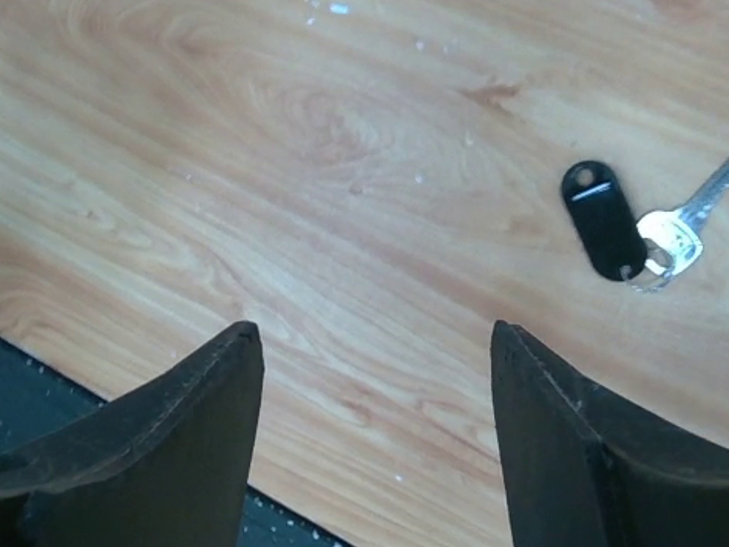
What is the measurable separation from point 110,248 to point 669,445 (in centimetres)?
28.9

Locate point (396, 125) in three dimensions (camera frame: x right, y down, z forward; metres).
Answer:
(0.013, -0.061, 0.274)

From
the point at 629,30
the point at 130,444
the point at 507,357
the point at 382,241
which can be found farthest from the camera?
the point at 382,241

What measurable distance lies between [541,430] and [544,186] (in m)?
0.18

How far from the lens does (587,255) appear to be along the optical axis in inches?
10.20

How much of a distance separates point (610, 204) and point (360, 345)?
0.387 ft

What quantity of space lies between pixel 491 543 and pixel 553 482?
21.0cm

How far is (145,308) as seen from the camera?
1.037 feet

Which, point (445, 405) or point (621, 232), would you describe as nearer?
point (621, 232)

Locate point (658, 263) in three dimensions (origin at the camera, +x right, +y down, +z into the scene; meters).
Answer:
(0.113, -0.004, 0.250)

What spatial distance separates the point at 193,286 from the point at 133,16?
0.416 ft

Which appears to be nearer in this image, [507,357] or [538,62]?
[507,357]

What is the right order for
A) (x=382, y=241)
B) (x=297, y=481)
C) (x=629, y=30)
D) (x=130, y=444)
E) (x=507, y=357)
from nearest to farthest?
(x=130, y=444)
(x=507, y=357)
(x=629, y=30)
(x=382, y=241)
(x=297, y=481)

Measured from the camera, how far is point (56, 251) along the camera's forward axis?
12.84 inches

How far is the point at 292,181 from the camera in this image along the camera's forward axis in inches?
11.39

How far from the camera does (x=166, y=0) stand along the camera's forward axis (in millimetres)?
296

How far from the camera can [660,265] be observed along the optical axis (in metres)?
0.25

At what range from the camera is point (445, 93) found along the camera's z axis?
26.7 centimetres

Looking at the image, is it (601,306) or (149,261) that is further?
(149,261)

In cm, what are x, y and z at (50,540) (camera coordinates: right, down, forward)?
(-2.6, 2.2, 5.6)

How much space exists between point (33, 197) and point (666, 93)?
0.29m

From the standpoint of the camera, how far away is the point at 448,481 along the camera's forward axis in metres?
0.28

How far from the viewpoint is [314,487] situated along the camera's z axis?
30.2cm
